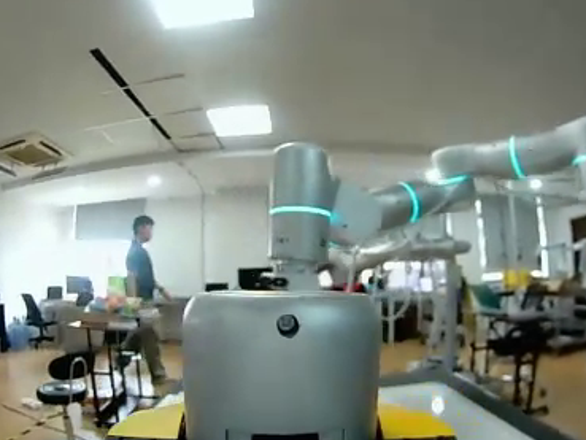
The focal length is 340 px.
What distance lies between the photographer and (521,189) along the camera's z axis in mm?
4176

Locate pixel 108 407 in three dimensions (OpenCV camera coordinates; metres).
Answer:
(-1.324, 1.294, 1.858)

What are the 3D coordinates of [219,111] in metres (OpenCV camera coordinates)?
(-0.699, -1.066, 3.117)

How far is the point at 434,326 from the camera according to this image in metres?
2.111

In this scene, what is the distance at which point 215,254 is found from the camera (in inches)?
190.00

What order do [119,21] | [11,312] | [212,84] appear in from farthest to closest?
[11,312] → [212,84] → [119,21]

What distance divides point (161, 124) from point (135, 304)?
1.948m

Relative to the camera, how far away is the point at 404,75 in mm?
2595

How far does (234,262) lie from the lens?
482.0 centimetres

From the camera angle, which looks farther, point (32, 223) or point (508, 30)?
point (32, 223)

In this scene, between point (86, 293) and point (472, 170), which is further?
point (86, 293)

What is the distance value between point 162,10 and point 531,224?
5.129 m

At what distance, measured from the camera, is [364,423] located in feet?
0.228

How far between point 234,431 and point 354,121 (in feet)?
12.100

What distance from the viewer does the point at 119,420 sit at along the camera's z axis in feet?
5.983

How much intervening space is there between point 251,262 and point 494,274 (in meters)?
3.618

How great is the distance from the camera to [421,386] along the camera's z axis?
24.51 inches

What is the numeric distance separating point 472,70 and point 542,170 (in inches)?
92.38

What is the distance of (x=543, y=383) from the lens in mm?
2056

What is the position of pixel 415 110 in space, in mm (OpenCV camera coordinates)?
(1243, -1152, 3179)

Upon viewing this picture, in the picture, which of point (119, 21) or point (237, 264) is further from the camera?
point (237, 264)

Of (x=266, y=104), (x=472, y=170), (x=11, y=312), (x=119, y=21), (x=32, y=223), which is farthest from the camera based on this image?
(x=32, y=223)

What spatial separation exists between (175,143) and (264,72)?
1.733 m
